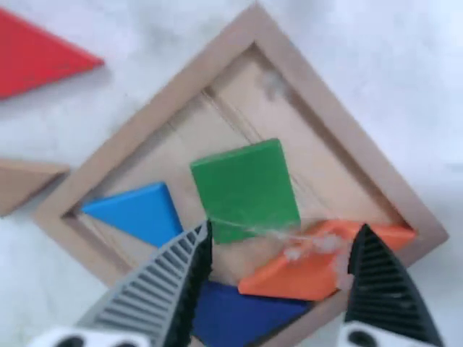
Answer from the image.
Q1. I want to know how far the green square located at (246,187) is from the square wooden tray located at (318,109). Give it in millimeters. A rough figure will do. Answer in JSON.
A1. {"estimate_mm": 42}

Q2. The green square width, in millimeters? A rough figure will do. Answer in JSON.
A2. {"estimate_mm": 37}

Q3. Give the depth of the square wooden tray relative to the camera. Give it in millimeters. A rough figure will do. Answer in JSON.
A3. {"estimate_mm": 127}

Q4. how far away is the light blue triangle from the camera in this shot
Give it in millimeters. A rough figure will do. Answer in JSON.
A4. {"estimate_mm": 137}

